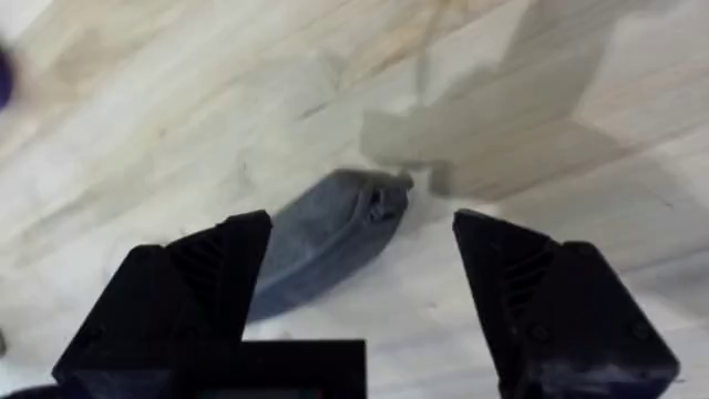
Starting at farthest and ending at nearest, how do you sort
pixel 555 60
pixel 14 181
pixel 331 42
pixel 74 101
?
pixel 14 181 > pixel 74 101 > pixel 331 42 > pixel 555 60

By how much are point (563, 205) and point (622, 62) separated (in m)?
0.109

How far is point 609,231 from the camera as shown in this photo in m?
0.311

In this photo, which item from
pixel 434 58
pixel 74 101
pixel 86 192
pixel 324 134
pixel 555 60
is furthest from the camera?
pixel 86 192

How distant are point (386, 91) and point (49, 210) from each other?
474mm

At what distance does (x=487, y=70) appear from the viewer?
30.5 cm

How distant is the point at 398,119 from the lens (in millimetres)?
339

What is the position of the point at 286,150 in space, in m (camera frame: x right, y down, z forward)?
(-0.069, -0.041, 0.383)

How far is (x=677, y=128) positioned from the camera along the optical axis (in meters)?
0.277

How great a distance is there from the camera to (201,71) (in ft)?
1.273

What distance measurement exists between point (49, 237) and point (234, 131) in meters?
0.347

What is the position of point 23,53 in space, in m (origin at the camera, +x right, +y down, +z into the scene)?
(-0.379, -0.159, 0.458)

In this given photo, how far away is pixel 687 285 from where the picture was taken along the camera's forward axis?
0.998 ft

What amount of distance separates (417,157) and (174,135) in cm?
25.5

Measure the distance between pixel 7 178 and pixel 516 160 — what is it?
0.626m

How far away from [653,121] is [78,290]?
673 millimetres

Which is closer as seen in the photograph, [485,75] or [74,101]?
[485,75]

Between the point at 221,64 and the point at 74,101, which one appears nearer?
the point at 221,64

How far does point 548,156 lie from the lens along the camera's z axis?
31.0 centimetres

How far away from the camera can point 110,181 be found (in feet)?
1.548

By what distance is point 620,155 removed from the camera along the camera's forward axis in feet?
0.963

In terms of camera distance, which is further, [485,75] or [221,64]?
[221,64]

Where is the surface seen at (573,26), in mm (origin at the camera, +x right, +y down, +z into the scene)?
(148, -116, 279)
